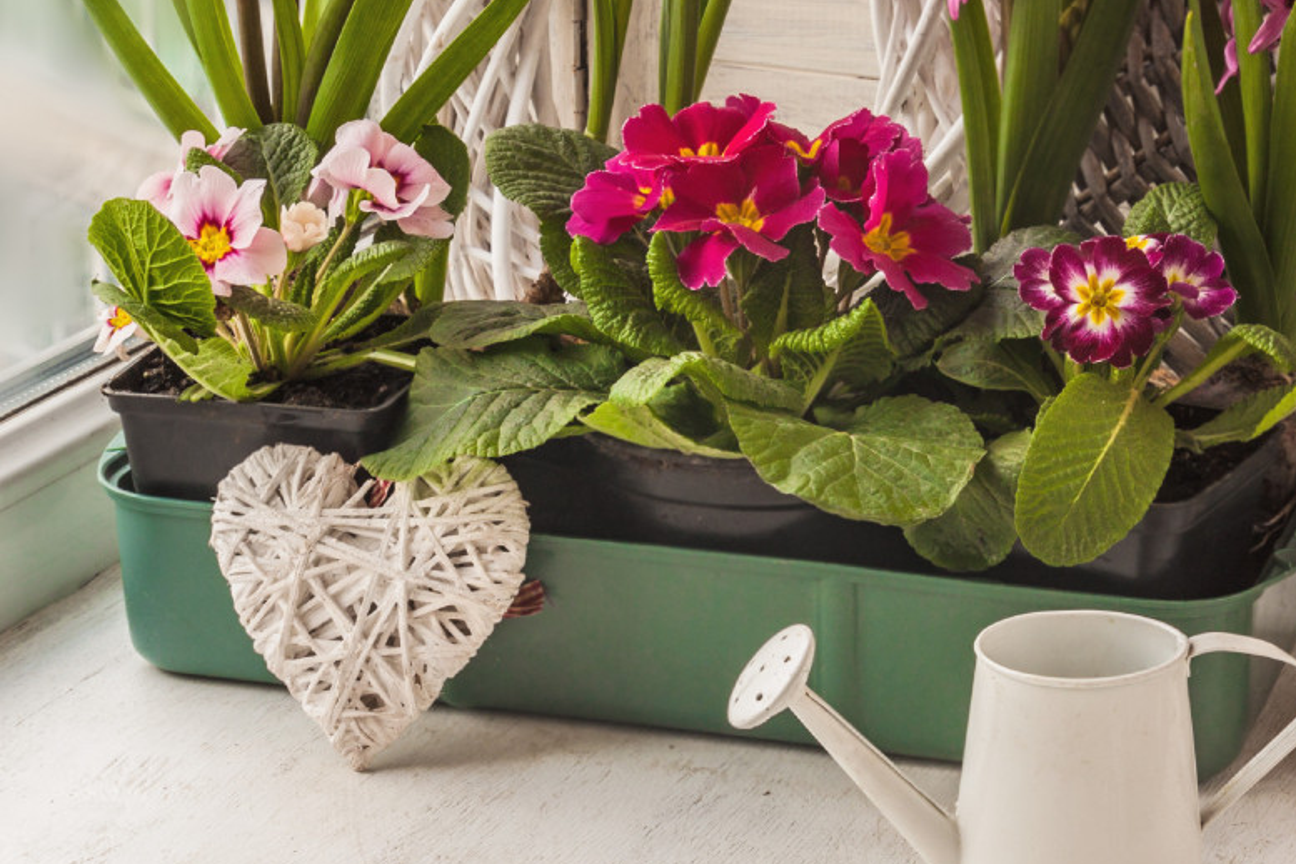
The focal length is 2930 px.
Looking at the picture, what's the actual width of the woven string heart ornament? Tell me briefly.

My estimate is 9.7 centimetres.

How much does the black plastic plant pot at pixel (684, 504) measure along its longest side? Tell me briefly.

It's about 13.4 centimetres long.

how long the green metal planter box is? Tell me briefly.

39.0 centimetres end to end.

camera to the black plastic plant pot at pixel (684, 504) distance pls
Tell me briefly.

Maybe 97.3 centimetres.

